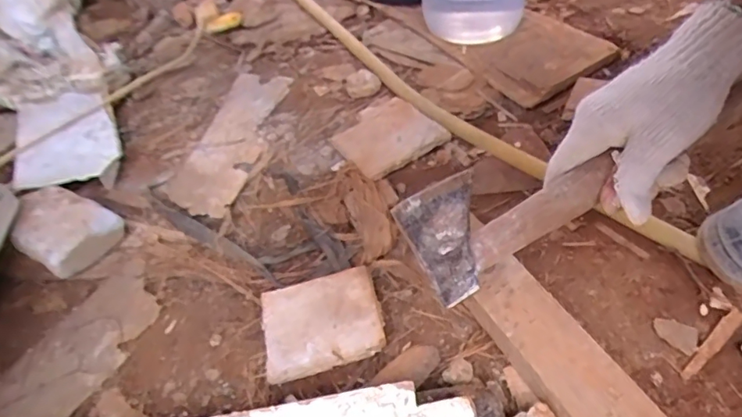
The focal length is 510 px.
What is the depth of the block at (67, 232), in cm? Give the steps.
Opposite edges: (20, 198), (110, 250)
Physical size ~ 10.7 cm
Size in pixels = sqrt((110 - 20)**2 + (250 - 198)**2) = 104 px
Distance = focal length * physical size / size in pixels = 510 * 10.7 / 104 = 52.5 cm
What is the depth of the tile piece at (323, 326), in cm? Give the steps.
Opposite edges: (264, 340), (380, 308)
Physical size ~ 11.1 cm
Size in pixels = sqrt((380 - 264)**2 + (340 - 308)**2) = 120 px
Distance = focal length * physical size / size in pixels = 510 * 11.1 / 120 = 47.2 cm
